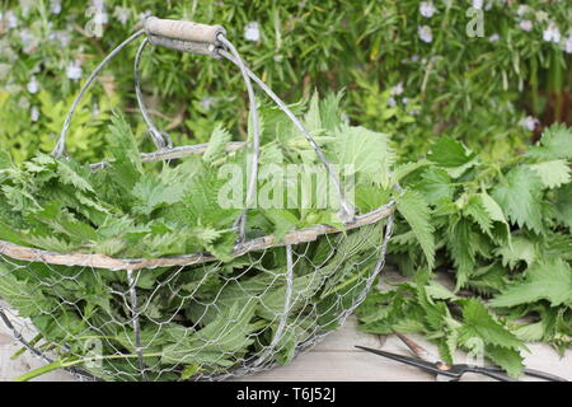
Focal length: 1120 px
What's the distance to the nettle stem at (x=73, y=364) from the camera position (millimeters)?
approximately 789 mm
Next, the distance between the nettle stem at (x=73, y=364) and the black handled scissors at (x=453, y=369). Measure in millimeters.
approximately 285 mm
